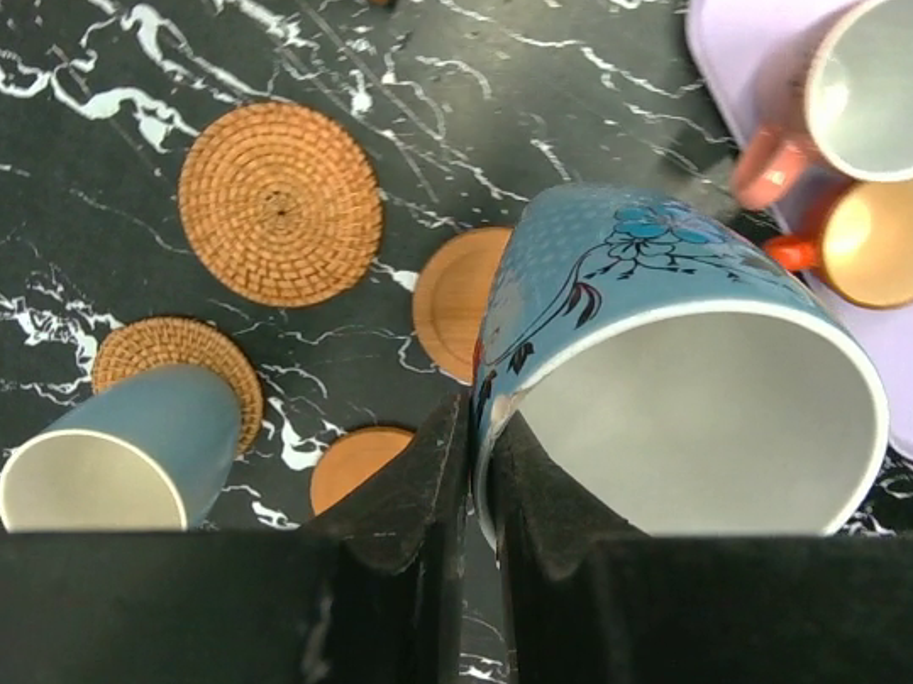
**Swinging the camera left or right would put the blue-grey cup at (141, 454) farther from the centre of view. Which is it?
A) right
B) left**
A)

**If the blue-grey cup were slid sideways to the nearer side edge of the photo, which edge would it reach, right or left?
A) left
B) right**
A)

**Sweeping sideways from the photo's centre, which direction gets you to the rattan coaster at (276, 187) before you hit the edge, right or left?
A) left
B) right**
A)

